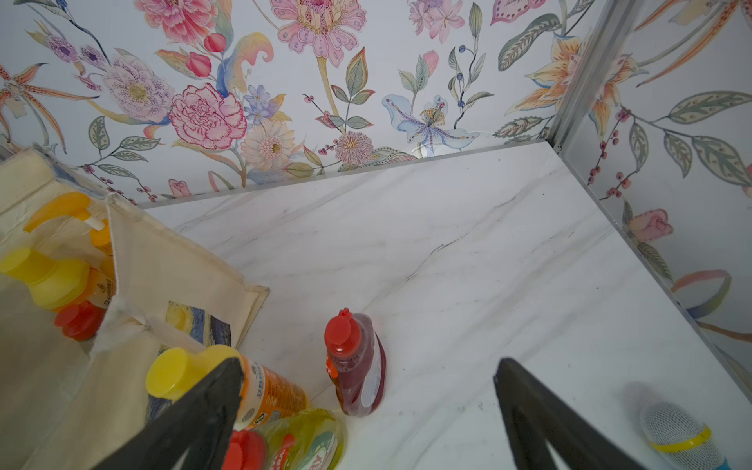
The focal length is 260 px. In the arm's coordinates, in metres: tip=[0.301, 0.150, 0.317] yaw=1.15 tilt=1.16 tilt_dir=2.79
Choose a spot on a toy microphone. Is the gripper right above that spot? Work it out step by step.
Toy microphone: at (679, 435)
Spot straight below the gripper: (406, 434)
Gap right in the image ≈ 0.269 m
Gap up in the image ≈ -0.002 m
Image right, in the arm's axes = (cos(yaw), sin(yaw)) = (cos(1.15), sin(1.15)) = (0.408, 0.913)
Image up, in the arm's axes = (-sin(yaw), cos(yaw)) = (-0.913, 0.408)
Move = gap right * image right + gap up * image up = 0.269 * (0.408, 0.913) + (-0.002) * (-0.913, 0.408) = (0.112, 0.245) m
New position = tip + move = (0.301, 0.150) + (0.112, 0.245) = (0.413, 0.395) m
Length of the move = sqrt(0.112^2 + 0.245^2) = 0.269 m
Lined up (within 0.02 m)? 0.269 >= 0.02, so no
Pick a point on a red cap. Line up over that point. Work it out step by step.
Red cap: at (79, 319)
Spot straight below the gripper: (406, 434)
Gap right in the image ≈ -0.300 m
Gap up in the image ≈ 0.070 m
Image right, in the arm's axes = (cos(yaw), sin(yaw)) = (cos(1.15), sin(1.15)) = (0.408, 0.913)
Image up, in the arm's axes = (-sin(yaw), cos(yaw)) = (-0.913, 0.408)
Move = gap right * image right + gap up * image up = -0.300 * (0.408, 0.913) + 0.070 * (-0.913, 0.408) = (-0.186, -0.245) m
New position = tip + move = (0.301, 0.150) + (-0.186, -0.245) = (0.115, -0.095) m
Length of the move = sqrt((-0.186)^2 + (-0.245)^2) = 0.308 m
Already lined up (within 0.02 m)? 0.308 >= 0.02, so no
